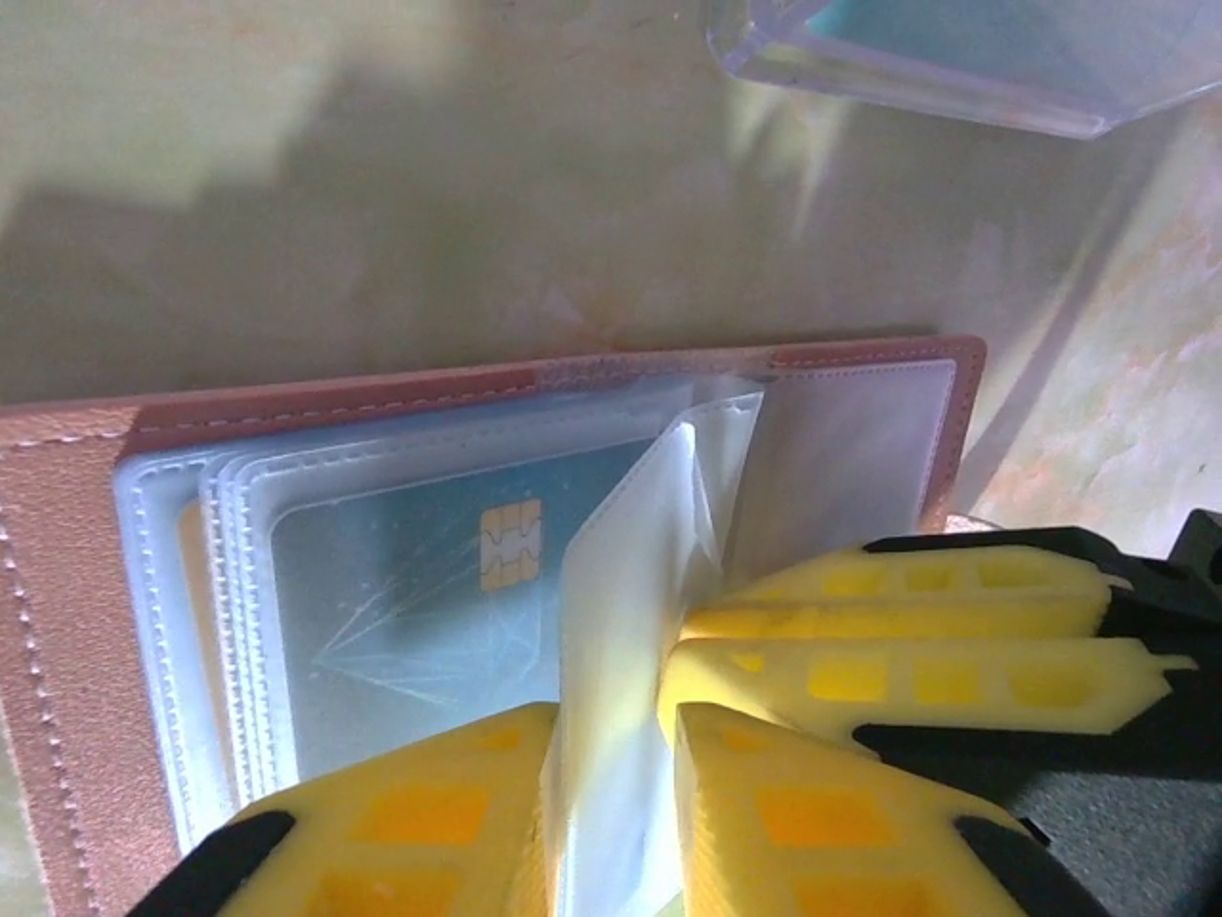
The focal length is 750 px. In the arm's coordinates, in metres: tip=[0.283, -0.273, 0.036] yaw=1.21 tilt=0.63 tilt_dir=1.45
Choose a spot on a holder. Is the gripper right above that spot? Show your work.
Holder: at (77, 574)
Where the gripper would land: (586, 661)
Error right in the picture ≈ -0.053 m
Error up in the picture ≈ 0.024 m
Picture right, in the arm's axes = (cos(yaw), sin(yaw)) = (cos(1.21), sin(1.21)) = (0.353, 0.936)
Picture up, in the arm's axes = (-sin(yaw), cos(yaw)) = (-0.936, 0.353)
Move = error right × picture right + error up × picture up = -0.053 × (0.353, 0.936) + 0.024 × (-0.936, 0.353) = (-0.041, -0.041) m
Goal = tip + move = (0.283, -0.273) + (-0.041, -0.041) = (0.242, -0.314) m
Length of the move = √((-0.041)² + (-0.041)²) = 0.058 m
Lined up (within 0.02 m)? 0.058 ≥ 0.02, so no
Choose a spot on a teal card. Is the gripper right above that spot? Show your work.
Teal card: at (421, 593)
Where the gripper would land: (586, 661)
Error right in the picture ≈ -0.019 m
Error up in the picture ≈ 0.014 m
Picture right, in the arm's axes = (cos(yaw), sin(yaw)) = (cos(1.21), sin(1.21)) = (0.353, 0.936)
Picture up, in the arm's axes = (-sin(yaw), cos(yaw)) = (-0.936, 0.353)
Move = error right × picture right + error up × picture up = -0.019 × (0.353, 0.936) + 0.014 × (-0.936, 0.353) = (-0.020, -0.013) m
Goal = tip + move = (0.283, -0.273) + (-0.020, -0.013) = (0.263, -0.286) m
Length of the move = √((-0.020)² + (-0.013)²) = 0.024 m
Lined up (within 0.02 m)? 0.024 ≥ 0.02, so no
